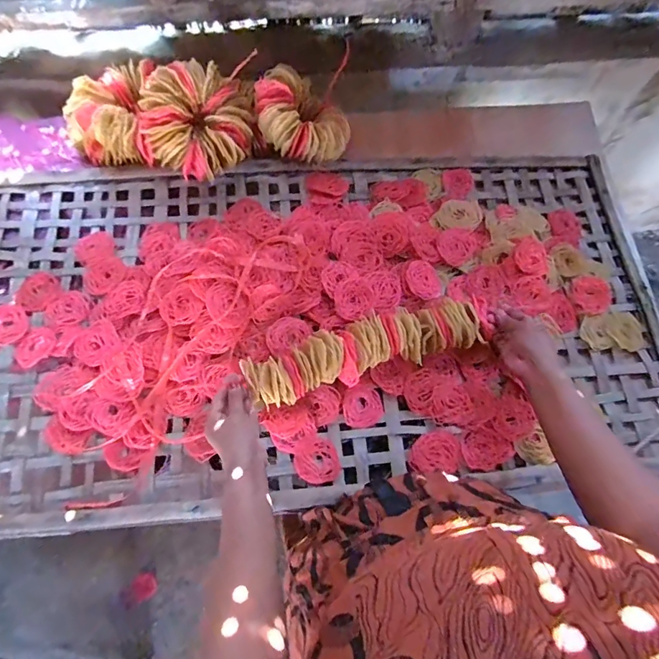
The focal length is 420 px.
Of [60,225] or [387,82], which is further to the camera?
[387,82]

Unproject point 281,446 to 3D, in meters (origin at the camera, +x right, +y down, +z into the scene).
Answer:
(-0.070, 0.172, 0.610)

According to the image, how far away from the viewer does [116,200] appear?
2.429ft

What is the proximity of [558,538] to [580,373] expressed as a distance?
17.71 inches

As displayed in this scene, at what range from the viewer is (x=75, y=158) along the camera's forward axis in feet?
2.563

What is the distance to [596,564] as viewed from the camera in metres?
0.270

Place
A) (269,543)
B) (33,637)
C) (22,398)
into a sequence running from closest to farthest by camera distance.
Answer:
(269,543) → (22,398) → (33,637)

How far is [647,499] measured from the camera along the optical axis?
432 millimetres

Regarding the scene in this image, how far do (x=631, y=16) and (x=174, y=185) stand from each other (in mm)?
1021

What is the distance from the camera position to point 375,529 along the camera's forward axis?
1.342 feet

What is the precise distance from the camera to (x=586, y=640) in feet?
0.749

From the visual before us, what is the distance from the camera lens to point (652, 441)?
2.060 feet

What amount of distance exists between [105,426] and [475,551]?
1.717ft

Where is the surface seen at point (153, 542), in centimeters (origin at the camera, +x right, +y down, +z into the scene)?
(-52.3, 63.4, 124.4)

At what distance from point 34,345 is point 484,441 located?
0.700m

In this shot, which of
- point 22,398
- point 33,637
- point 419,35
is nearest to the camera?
point 22,398

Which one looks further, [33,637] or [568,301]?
[33,637]

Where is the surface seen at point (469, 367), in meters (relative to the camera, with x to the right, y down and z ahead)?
(0.224, 0.061, 0.666)

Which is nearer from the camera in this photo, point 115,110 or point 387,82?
point 115,110

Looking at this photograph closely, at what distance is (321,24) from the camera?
87.5 centimetres

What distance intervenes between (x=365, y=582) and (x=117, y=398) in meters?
0.456

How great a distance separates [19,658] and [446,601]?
1393 millimetres

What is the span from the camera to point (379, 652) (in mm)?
244
